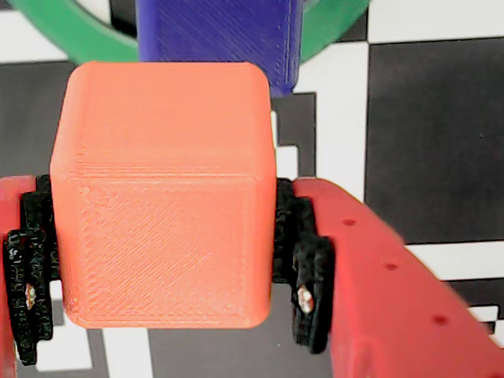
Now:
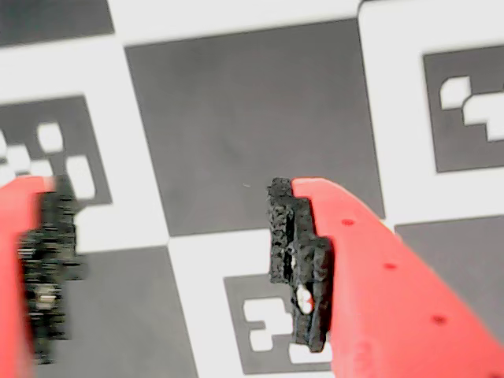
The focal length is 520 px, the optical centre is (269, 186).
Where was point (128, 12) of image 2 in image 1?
out of view
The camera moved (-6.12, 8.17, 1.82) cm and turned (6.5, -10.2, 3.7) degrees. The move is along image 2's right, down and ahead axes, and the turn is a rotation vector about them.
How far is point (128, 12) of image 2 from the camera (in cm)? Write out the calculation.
In image 1: out of view, so can't triangulate
Estimated depth ≈ 21.1 cm
